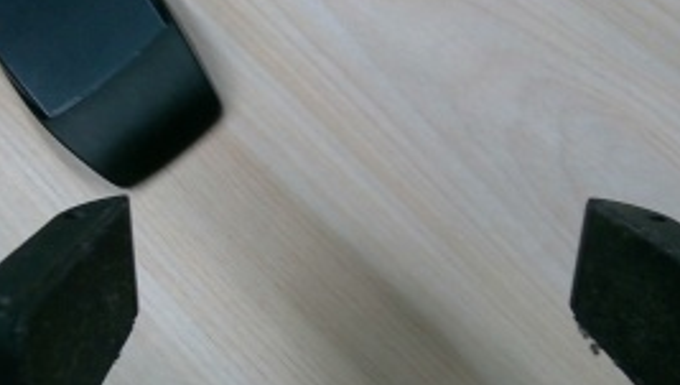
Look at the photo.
In this photo, does point (182,340) lie less than 0.33 meters from the point the shot was taken from? -> yes
How distant is point (182,340) from point (215,141)? Roughly is fine. -> ~0.06 meters
Point (556,342): more than 0.31 meters from the lens or not? -> no
distance camera point (215,141)
Roughly is fine. -> ~0.16 meters
what is the distance from camera to point (212,202) minus the distance to point (653,276)
Roughly is fine. -> ~0.08 meters
Nearer to camera: point (643,319), or point (59,62)? -> point (643,319)
